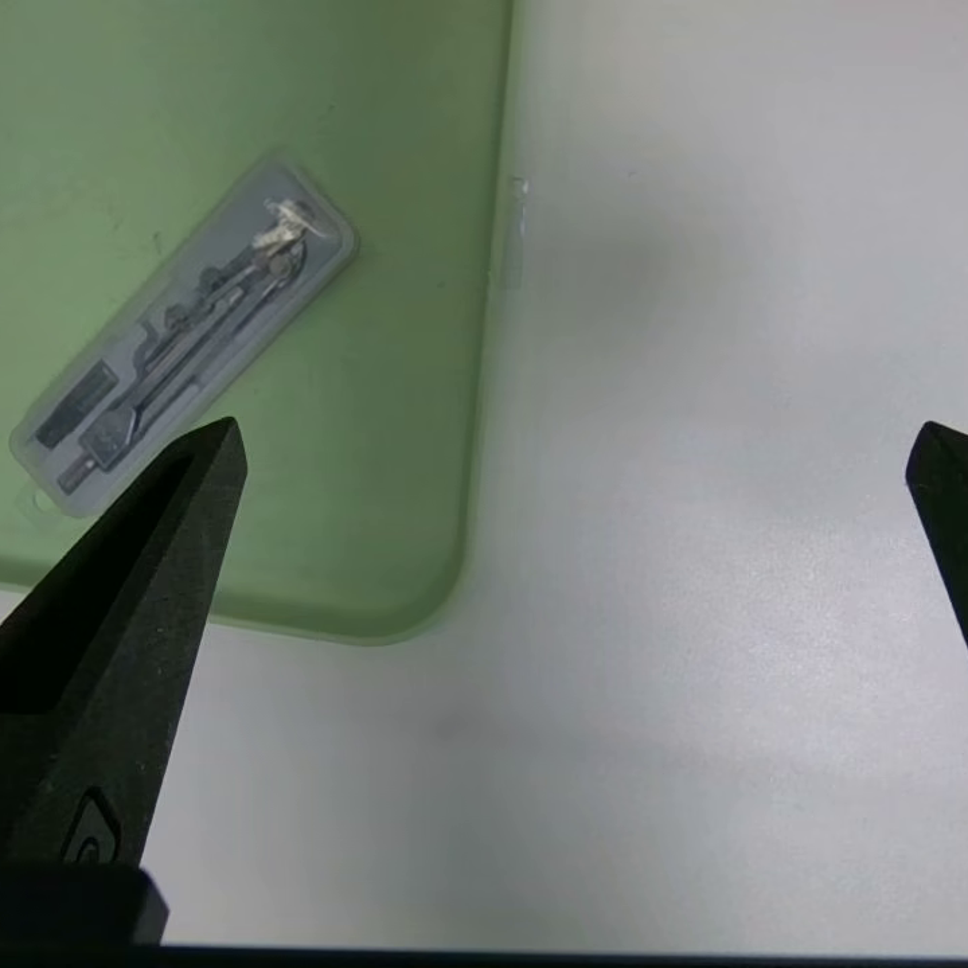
How much jaw opening does the case @ (180,338) require in millimeters? Tell me briefly.
The case @ (180,338): about 38 mm.
Please, the length of the case @ (180,338) in millimeters? Answer in a sentence.
I'd guess 125 mm.
Find the depth of the tray @ (385,402). Use millimeters. Tell me briefly.
About 262 mm.
What distance is there between the tray @ (385,402) and the case @ (180,338) in millimeters? Tell me briefly.
Close to 62 mm.
Can you tell how far the case @ (180,338) is from the camera in millimeters? Tell me briefly.
Around 256 mm.
